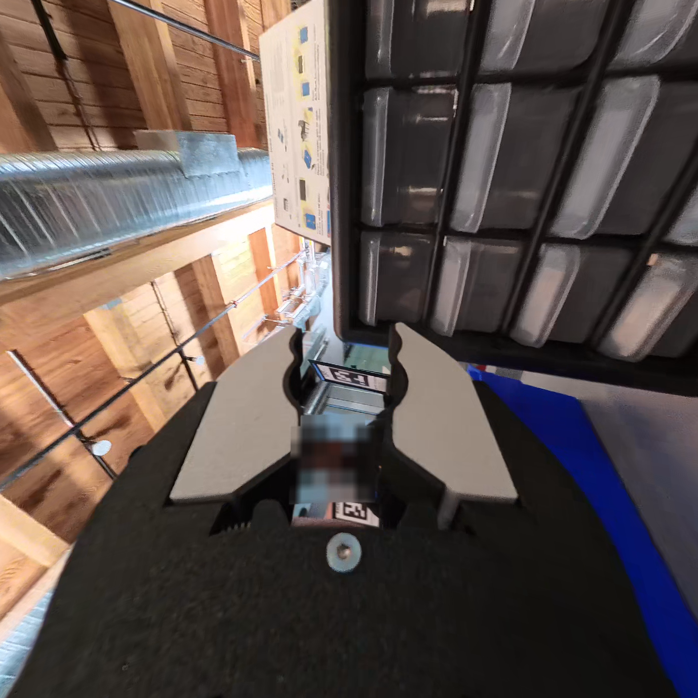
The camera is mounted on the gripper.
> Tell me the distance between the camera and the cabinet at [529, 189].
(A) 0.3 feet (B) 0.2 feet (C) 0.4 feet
C
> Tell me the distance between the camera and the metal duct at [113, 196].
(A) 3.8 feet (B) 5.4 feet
B
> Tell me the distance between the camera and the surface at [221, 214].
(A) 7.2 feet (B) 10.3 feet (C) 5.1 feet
B
